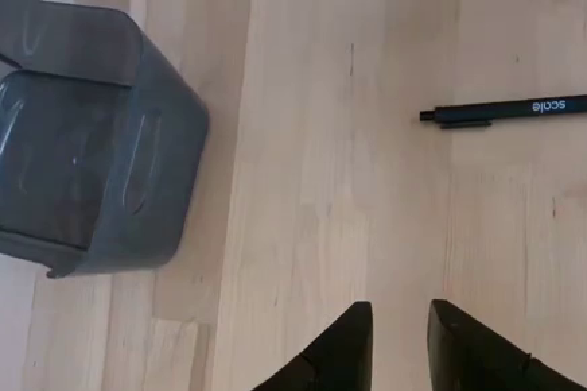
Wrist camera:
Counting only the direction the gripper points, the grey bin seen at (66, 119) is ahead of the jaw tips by 23.1 centimeters.
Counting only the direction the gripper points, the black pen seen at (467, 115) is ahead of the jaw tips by 17.7 centimeters.
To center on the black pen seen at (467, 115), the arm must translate right.
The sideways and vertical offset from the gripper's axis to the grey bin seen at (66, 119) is 22.5 centimeters left and 3.6 centimeters up.
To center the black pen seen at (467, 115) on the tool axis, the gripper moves 5.4 centimeters right and 4.1 centimeters up.
